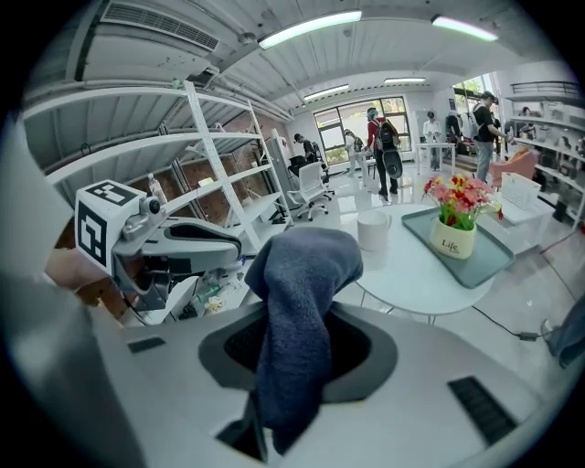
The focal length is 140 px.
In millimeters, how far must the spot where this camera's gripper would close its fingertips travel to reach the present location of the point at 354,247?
68

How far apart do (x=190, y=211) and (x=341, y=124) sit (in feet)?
16.72

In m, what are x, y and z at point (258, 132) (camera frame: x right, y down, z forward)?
(-0.517, -1.333, 1.577)

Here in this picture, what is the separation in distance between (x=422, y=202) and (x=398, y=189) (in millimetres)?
698

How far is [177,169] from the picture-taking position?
1077mm

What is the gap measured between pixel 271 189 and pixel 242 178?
0.77 metres

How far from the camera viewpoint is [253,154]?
2.42 metres

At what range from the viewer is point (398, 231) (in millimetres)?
387

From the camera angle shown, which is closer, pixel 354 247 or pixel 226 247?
pixel 354 247

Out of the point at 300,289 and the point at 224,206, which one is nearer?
the point at 300,289

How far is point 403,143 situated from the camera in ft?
11.52

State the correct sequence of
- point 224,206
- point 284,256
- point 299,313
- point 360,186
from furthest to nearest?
point 360,186 → point 224,206 → point 284,256 → point 299,313

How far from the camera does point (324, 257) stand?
0.09 meters

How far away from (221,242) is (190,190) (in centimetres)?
157.9

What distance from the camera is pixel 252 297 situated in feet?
3.79

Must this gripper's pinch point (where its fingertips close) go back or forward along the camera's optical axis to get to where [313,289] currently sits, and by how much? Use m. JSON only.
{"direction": "back", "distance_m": 0.028}

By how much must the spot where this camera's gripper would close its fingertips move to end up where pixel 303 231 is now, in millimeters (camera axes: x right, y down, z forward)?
(12, -53, 1)

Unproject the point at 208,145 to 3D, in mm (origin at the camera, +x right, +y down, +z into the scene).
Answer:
(-684, -670, 866)

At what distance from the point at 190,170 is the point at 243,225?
1027 millimetres

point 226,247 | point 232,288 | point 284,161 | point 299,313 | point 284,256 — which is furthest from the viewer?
point 284,161

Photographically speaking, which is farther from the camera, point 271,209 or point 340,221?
point 271,209

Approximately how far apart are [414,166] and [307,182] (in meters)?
3.71

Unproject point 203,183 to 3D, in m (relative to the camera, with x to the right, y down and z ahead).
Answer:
(-0.705, -0.367, 0.895)

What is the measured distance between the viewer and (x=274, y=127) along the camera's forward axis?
3524 mm

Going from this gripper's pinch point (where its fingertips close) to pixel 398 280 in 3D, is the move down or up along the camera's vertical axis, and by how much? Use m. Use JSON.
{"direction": "down", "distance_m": 0.053}

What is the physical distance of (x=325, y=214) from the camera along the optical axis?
220.6cm

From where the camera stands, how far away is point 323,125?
13.374ft
